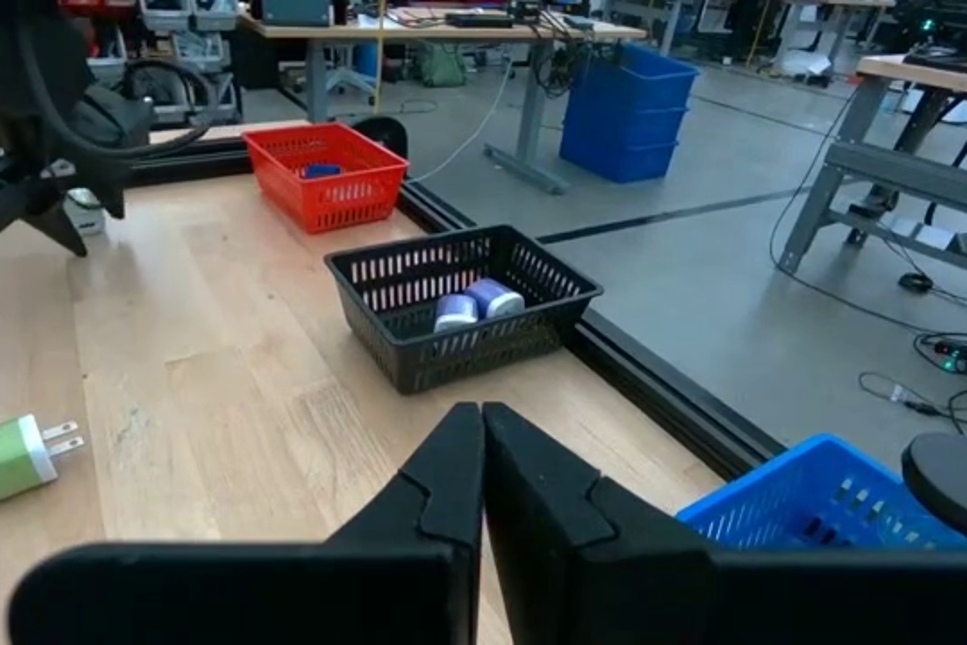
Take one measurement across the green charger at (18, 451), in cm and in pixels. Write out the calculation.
Real size ≈ 3.4 cm
Opposite edges: (7, 421), (32, 488)
Size in pixels = √((32 − 7)² + (488 − 421)²) = 72 px
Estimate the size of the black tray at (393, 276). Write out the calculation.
Real size ≈ 15.3 cm
Opposite edges: (353, 329), (565, 265)
Size in pixels = √((565 − 353)² + (329 − 265)²) = 221 px
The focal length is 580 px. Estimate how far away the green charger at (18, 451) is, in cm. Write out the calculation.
Depth = focal length × real size ÷ size in pixels = 580 × 3.4 ÷ 72 = 27.4 cm
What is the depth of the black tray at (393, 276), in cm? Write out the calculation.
Depth = focal length × real size ÷ size in pixels = 580 × 15.3 ÷ 221 = 40.2 cm
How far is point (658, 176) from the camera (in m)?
2.966
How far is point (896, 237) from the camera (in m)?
2.003
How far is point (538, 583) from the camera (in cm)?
6.9
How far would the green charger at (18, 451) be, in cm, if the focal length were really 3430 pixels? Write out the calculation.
Depth = focal length × real size ÷ size in pixels = 3430 × 3.4 ÷ 72 = 162.0 cm
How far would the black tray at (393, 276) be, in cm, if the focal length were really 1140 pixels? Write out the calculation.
Depth = focal length × real size ÷ size in pixels = 1140 × 15.3 ÷ 221 = 78.9 cm
